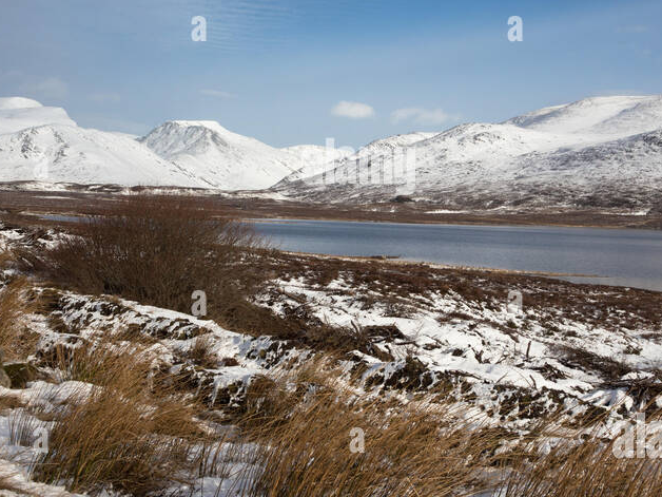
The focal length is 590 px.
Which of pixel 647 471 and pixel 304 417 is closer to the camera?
pixel 647 471

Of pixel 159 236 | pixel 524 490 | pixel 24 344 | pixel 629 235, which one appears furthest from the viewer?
pixel 629 235

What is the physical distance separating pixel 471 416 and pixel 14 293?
6039 mm

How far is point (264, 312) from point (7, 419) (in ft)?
27.9

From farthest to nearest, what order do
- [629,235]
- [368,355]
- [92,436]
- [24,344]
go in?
[629,235] → [368,355] → [24,344] → [92,436]

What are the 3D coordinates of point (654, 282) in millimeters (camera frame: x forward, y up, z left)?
(26454, -1528, -14841)

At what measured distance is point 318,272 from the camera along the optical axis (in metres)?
19.0

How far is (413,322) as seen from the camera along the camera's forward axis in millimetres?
13184

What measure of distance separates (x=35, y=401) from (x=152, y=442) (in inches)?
59.6

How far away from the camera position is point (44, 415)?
4.70 m

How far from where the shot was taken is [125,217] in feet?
41.8

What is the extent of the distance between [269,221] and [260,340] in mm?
66049

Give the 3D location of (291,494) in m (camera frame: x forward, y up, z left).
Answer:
(3.10, -1.25, 0.19)

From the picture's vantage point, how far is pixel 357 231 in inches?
2246

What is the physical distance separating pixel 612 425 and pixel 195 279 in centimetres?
857

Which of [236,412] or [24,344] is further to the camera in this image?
[24,344]

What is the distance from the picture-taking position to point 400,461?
3462 millimetres

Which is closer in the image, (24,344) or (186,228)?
(24,344)

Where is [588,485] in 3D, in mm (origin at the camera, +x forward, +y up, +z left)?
(3096, -1236, -1354)

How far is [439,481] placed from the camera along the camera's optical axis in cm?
345

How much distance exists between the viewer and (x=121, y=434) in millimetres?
4157

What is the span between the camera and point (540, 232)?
6198cm

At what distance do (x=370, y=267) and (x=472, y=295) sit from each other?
563cm
